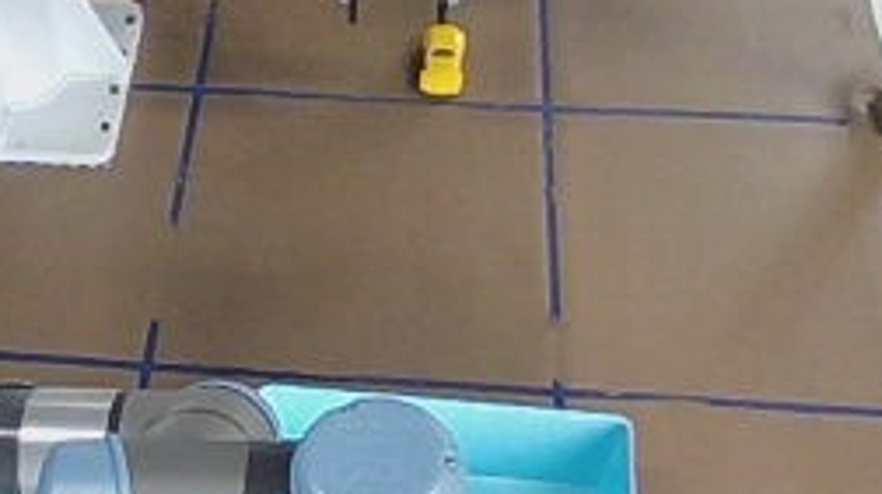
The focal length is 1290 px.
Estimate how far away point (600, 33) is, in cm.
154.4
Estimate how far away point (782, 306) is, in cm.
130.3
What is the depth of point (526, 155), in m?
1.416
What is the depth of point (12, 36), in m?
1.366
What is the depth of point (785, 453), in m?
1.199
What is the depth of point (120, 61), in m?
1.465
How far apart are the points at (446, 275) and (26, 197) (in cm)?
45.7
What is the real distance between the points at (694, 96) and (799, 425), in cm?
46.0
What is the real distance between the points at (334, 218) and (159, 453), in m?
0.817
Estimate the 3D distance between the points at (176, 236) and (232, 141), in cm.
15.2
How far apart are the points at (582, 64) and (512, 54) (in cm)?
8.2
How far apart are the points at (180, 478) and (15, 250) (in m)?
0.834
